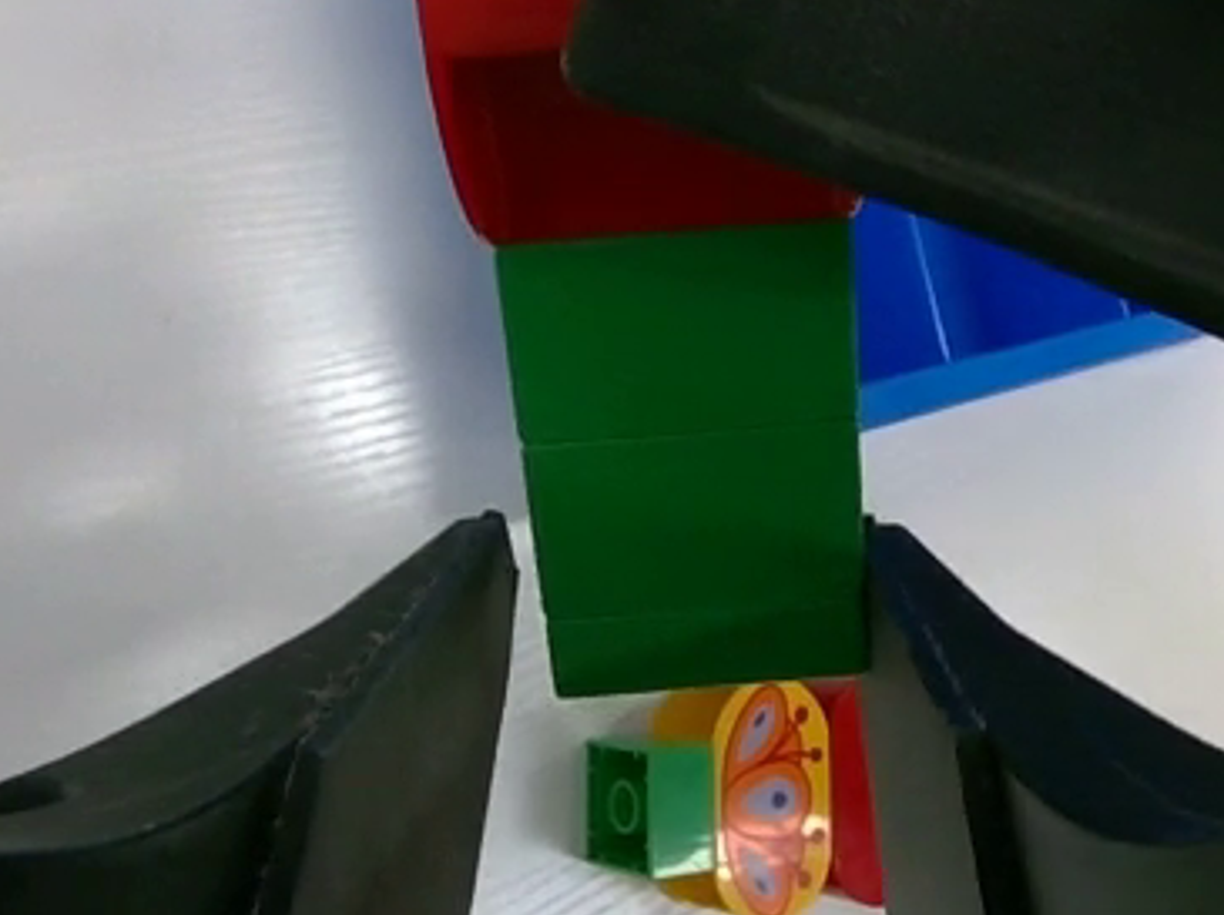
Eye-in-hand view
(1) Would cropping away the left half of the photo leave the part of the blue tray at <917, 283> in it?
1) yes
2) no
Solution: 1
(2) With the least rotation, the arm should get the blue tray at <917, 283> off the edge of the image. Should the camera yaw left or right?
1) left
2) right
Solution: 1
